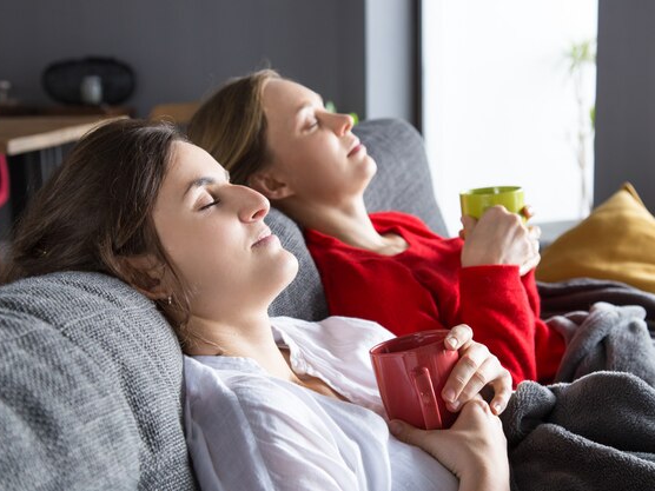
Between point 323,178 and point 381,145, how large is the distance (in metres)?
0.65

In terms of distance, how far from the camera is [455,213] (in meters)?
5.07

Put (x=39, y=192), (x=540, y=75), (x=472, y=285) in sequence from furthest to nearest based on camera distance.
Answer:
(x=540, y=75) → (x=472, y=285) → (x=39, y=192)

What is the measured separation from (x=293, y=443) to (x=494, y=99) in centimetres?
366

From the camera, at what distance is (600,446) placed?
1280 mm

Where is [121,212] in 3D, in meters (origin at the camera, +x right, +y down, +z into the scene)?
(-0.22, -0.04, 1.18)

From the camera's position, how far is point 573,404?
1.38 m

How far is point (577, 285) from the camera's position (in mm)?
2149

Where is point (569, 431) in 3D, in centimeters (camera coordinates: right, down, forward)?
(30, 23, 134)

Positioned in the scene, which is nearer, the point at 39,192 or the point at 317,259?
the point at 39,192

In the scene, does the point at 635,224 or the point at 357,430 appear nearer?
the point at 357,430

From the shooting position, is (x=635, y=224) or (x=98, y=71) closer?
(x=635, y=224)

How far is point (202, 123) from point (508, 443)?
35.0 inches

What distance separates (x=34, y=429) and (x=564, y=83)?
371 cm

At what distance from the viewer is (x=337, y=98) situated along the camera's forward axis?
17.9ft

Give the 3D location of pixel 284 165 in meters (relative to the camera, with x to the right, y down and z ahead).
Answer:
(-0.08, -0.14, 1.91)

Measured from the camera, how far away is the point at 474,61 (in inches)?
183

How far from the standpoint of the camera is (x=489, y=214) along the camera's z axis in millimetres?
1747

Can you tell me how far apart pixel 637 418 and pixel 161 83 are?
4837 mm

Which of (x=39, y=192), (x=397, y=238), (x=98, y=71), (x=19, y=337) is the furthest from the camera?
(x=98, y=71)

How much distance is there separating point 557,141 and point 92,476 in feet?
12.1

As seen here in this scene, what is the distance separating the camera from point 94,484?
85 cm

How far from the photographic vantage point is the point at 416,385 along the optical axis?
1178 millimetres
